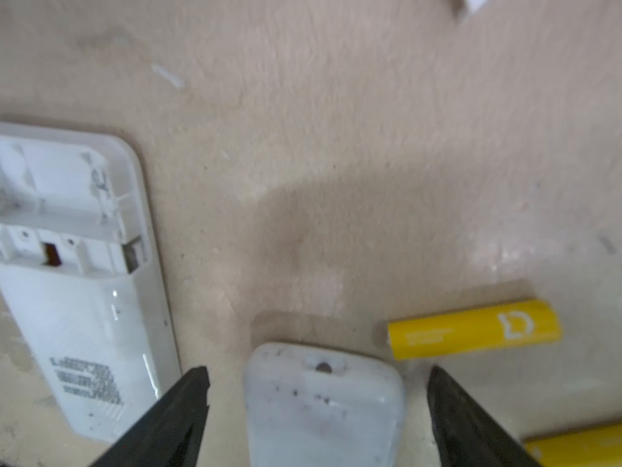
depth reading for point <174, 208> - 88 millimeters
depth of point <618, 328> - 75 millimeters
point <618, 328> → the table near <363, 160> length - 83 millimeters
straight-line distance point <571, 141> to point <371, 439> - 92 millimeters
